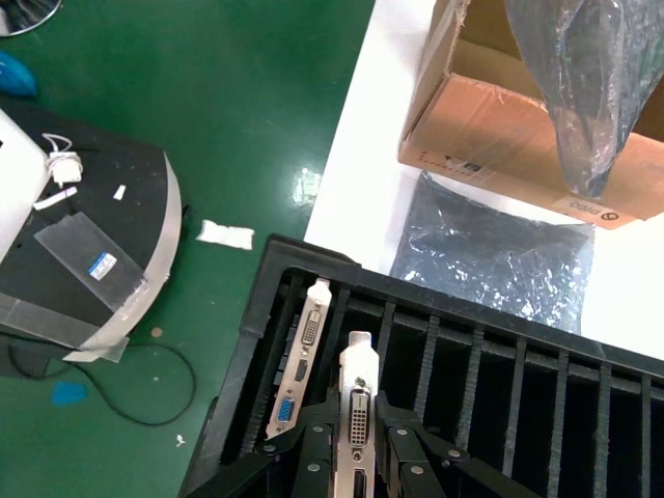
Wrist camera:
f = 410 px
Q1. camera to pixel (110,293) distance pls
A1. Its depth is about 82.0 centimeters.

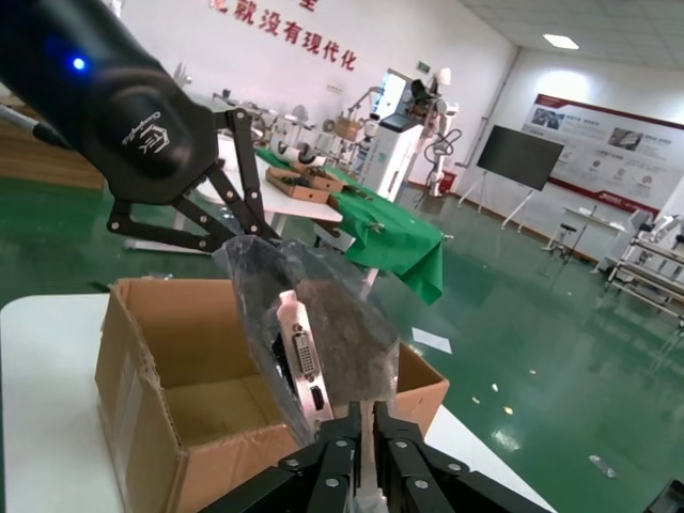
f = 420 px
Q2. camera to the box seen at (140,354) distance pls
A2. Its depth is about 36.6 centimeters.

